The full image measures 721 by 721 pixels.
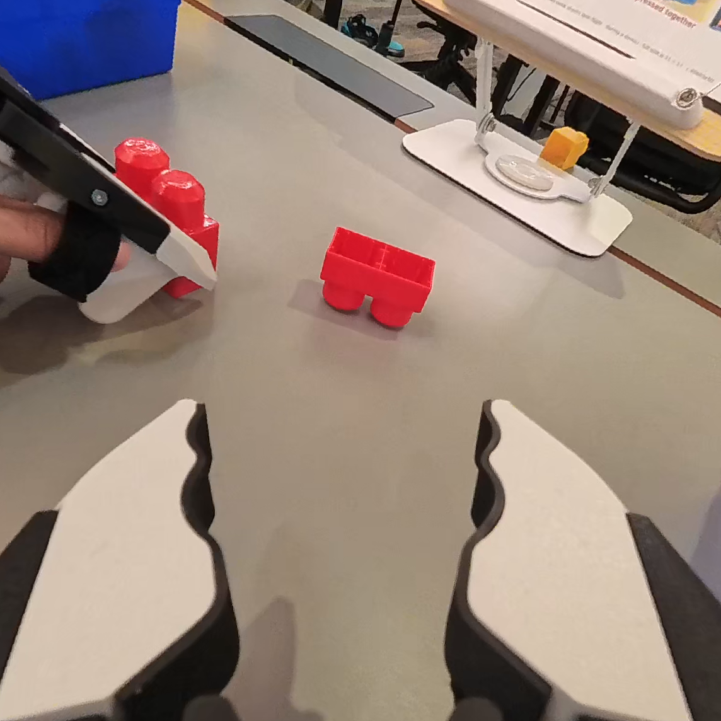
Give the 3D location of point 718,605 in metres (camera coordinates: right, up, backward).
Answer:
(0.051, -0.035, -0.069)

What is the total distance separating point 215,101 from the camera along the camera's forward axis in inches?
19.47

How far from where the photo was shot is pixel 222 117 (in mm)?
477

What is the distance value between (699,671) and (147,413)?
22.4cm

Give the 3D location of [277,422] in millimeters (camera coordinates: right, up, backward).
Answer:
(-42, -33, -250)

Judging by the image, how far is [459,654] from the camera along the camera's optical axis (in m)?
0.069

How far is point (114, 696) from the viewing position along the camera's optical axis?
5.4cm

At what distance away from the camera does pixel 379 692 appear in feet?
0.559

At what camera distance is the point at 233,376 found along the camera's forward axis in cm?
26.4

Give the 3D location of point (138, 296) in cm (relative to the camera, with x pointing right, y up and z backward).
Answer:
(-10.9, 2.8, -25.3)

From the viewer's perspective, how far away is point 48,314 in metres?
0.259

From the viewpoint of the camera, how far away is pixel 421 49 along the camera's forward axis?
11.658 feet

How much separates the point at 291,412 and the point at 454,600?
0.194 meters

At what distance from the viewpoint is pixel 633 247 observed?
0.533m
